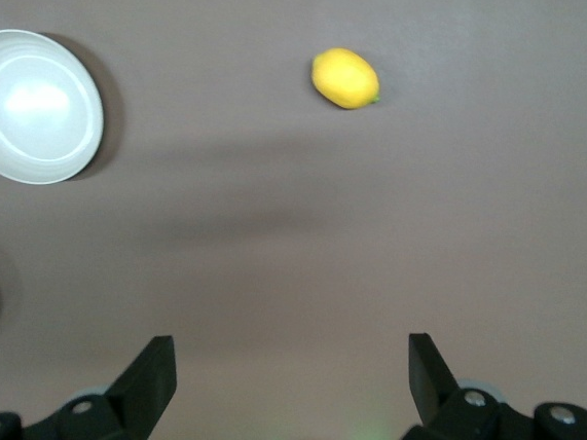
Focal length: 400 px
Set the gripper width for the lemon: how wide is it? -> 0.081 m
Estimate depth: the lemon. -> 0.458 m
